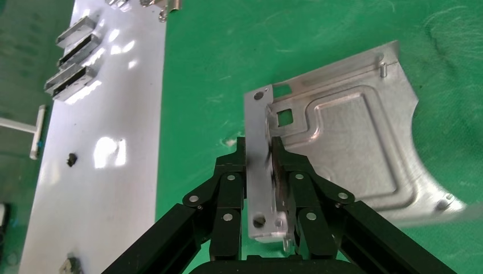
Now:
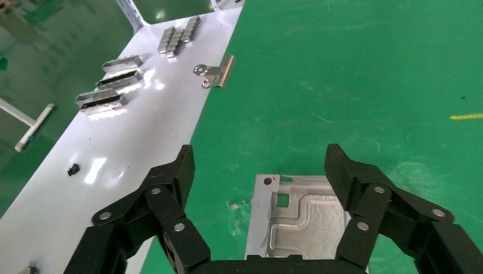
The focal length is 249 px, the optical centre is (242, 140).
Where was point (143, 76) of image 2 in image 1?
[103, 38]
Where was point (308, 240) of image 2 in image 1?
[327, 150]
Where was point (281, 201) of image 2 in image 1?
[283, 119]
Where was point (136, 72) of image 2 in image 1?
[92, 36]
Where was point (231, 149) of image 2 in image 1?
[209, 77]
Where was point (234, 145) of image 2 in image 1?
[211, 72]
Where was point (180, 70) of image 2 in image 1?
[137, 15]
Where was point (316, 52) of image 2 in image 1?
out of view
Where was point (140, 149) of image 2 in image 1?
[127, 117]
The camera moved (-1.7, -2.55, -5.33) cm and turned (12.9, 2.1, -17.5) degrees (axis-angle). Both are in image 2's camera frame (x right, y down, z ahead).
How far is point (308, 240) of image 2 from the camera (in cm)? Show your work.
Same point in image 1: (327, 150)
Lens distortion: small
With the camera's turn undone = (327, 150) rotated by (-12.9, -2.1, 17.5) degrees = (305, 231)
Parallax in y = 231 - 240 = -9 px, too small to triangulate
Depth ~ 22.1 cm
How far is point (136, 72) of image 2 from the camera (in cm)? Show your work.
Same point in image 1: (92, 36)
Lens distortion: small
With the camera's turn undone = (92, 36) rotated by (-12.9, -2.1, 17.5) degrees = (120, 57)
Parallax in x = 120 - 136 = -16 px
Pixels from centre = 120 - 242 = -122 px
Depth = (focal length * move right - pixels from centre * move ahead) / parallax = (249 * (-1.7) - (-122) * (-5.33)) / (-16) = (-423.3 - 650.26) / (-16) = -1073.56 / (-16) = 67.1 cm
